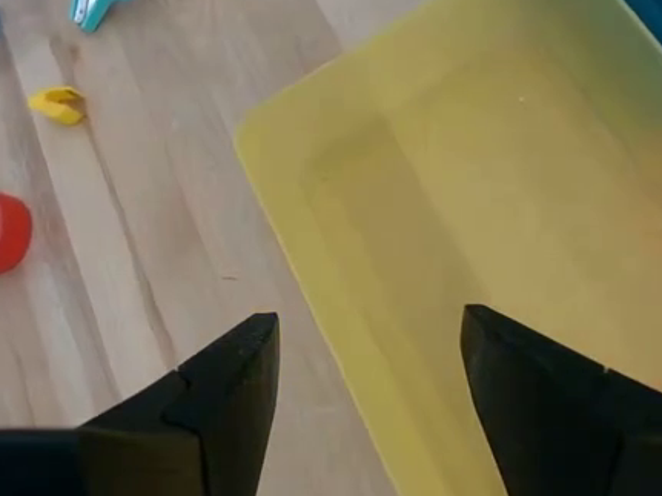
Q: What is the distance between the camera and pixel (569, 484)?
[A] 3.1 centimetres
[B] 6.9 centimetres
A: [B]
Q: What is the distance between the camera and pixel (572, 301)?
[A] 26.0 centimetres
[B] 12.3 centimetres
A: [A]
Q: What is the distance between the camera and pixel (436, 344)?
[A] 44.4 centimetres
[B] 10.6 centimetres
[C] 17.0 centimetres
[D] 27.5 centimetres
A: [D]
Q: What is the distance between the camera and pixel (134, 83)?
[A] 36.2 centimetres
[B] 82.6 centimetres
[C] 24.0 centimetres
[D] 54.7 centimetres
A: [A]
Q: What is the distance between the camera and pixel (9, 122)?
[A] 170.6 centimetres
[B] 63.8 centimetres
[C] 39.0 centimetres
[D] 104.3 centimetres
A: [C]
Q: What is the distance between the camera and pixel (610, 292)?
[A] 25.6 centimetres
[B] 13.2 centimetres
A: [A]
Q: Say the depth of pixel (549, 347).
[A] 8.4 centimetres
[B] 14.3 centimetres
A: [A]
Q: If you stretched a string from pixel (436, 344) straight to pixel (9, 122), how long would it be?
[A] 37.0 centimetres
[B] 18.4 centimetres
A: [A]
